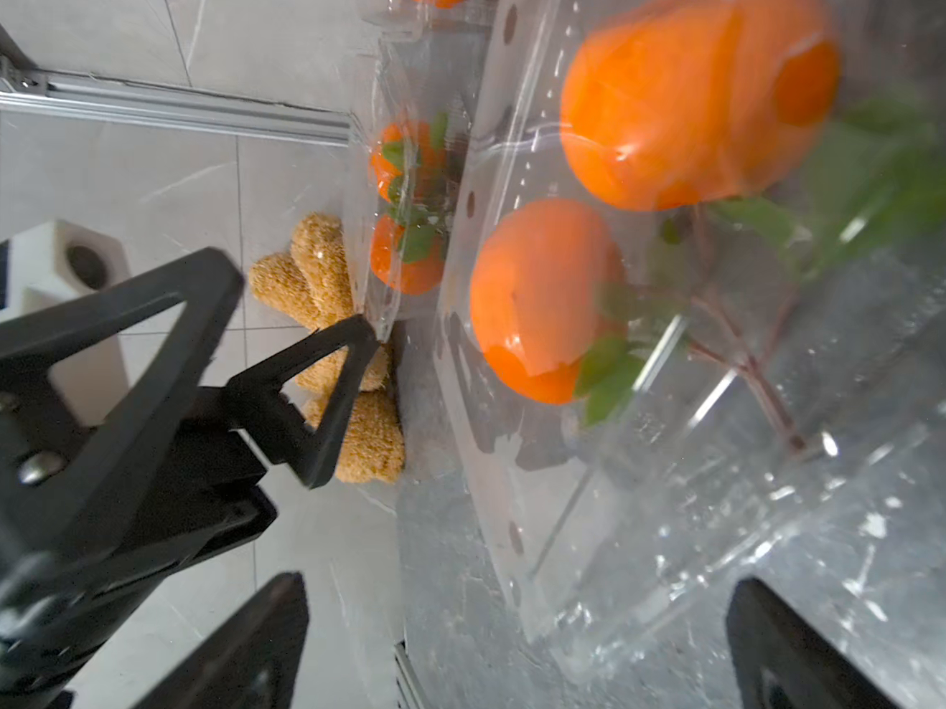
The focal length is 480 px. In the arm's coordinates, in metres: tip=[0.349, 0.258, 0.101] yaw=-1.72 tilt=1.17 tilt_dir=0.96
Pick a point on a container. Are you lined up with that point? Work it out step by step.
Container: at (904, 225)
Spot straight below the gripper: (816, 516)
Gap right in the image ≈ 0.019 m
Gap up in the image ≈ 0.073 m
Image right, in the arm's axes = (cos(yaw), sin(yaw)) = (cos(-1.72), sin(-1.72)) = (-0.149, -0.989)
Image up, in the arm's axes = (-sin(yaw), cos(yaw)) = (0.989, -0.149)
Move = gap right × image right + gap up × image up = 0.019 × (-0.149, -0.989) + 0.073 × (0.989, -0.149) = (0.069, -0.030) m
Target = tip + move = (0.349, 0.258) + (0.069, -0.030) = (0.418, 0.228) m
Length of the move = √(0.069² + (-0.030)²) = 0.075 m
Lined up (within 0.02 m)? 0.075 ≥ 0.02, so no
